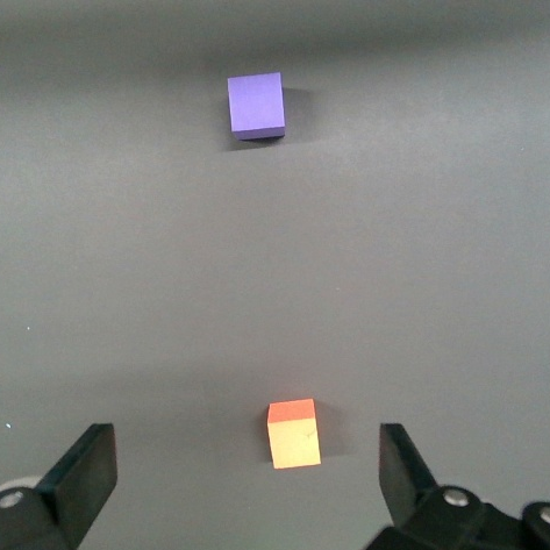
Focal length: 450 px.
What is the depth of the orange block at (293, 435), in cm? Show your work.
Real span: about 8.1 cm
Edge pixels: (289, 402), (297, 466)
Apparent span = sqrt((297 - 289)^2 + (466 - 402)^2) = 64 px
Depth = focal length * real span / apparent span = 450 * 8.1 / 64 = 57.0 cm
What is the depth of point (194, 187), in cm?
58.8
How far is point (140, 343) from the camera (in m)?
0.621
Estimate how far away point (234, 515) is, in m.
0.648
